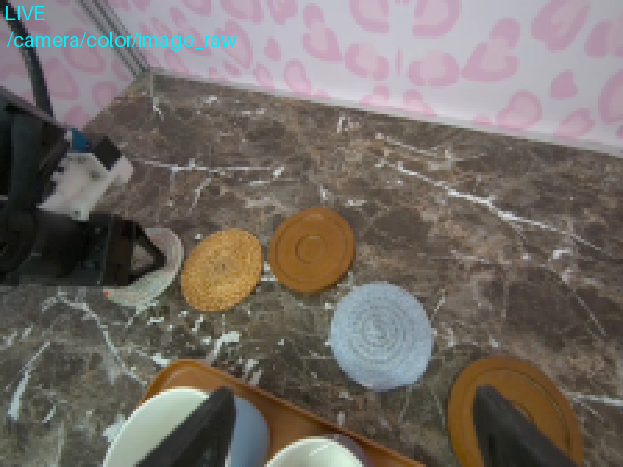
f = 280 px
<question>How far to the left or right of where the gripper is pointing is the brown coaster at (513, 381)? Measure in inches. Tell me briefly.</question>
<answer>Maybe 6.0 inches to the right.</answer>
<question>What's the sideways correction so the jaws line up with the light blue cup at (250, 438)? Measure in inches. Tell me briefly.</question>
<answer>For the light blue cup at (250, 438): 2.8 inches to the left.</answer>
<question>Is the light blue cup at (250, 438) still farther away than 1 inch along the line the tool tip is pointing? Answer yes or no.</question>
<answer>yes</answer>
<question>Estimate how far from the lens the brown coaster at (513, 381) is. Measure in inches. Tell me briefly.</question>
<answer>I'd say 10.1 inches.</answer>
